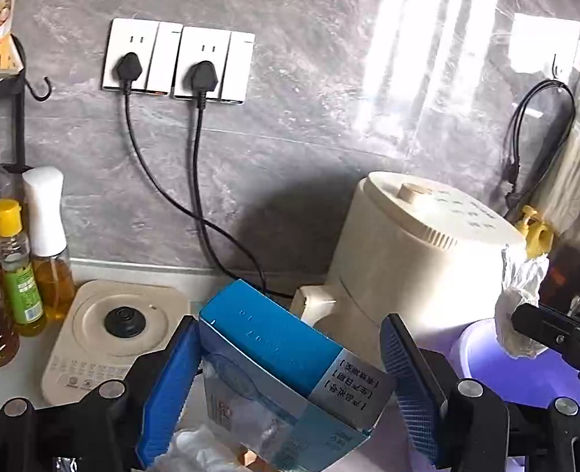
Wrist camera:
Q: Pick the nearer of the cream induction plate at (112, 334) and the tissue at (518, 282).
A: The tissue is closer to the camera.
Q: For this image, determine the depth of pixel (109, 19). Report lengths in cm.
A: Around 31.5 cm.
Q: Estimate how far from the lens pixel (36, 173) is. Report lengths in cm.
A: Looks like 32.9 cm.
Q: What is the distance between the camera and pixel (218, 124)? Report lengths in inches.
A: Pixel (218, 124) sits about 16.4 in away.
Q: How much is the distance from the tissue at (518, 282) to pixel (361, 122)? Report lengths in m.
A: Just about 0.329 m.
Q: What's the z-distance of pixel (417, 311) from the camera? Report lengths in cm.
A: Somewhere near 33.0 cm.
